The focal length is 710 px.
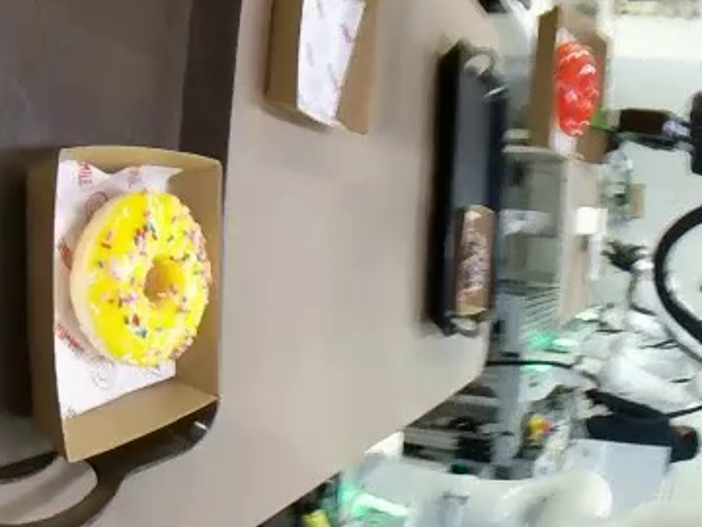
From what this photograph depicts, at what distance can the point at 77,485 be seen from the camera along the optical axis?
35.1cm

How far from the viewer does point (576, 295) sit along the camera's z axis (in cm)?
267.8

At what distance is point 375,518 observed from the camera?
3.447ft

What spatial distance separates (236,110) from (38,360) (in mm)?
236

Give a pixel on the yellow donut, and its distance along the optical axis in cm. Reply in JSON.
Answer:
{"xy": [139, 272], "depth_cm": 34.3}

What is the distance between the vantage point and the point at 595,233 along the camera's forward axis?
113.04 inches

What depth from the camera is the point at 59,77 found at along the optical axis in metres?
0.33

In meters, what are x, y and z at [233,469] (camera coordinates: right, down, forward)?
(-0.089, 0.151, 0.504)

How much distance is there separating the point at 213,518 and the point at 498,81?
830 millimetres

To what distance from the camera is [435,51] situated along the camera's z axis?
2.770 feet

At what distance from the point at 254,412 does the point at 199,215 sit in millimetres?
185

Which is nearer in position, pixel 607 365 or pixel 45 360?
pixel 45 360

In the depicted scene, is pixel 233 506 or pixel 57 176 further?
pixel 233 506

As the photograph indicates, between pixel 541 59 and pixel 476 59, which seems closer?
pixel 541 59

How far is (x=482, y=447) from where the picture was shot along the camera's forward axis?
8.564 feet

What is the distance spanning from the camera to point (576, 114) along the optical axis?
63.9 cm

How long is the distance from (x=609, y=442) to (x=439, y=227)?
81.39 inches

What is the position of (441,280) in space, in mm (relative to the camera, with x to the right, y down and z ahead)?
(113, 20, 878)
